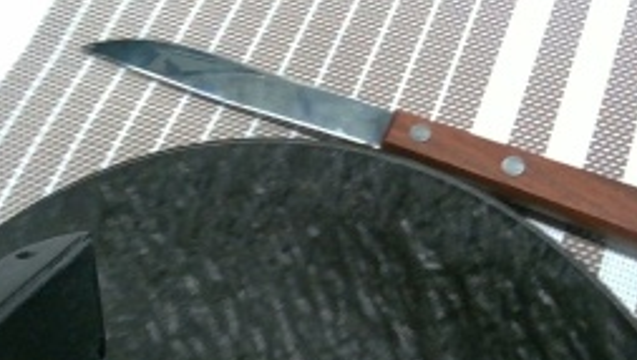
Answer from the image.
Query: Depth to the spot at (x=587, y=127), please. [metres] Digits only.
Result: 0.164
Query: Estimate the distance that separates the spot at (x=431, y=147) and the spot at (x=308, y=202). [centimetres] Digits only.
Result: 4.0
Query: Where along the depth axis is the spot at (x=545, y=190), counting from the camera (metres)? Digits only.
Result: 0.146
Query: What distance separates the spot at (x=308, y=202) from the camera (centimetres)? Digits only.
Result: 14.0
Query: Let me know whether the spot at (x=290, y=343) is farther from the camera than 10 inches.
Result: no
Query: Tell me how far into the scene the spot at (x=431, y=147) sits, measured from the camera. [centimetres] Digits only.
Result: 15.3
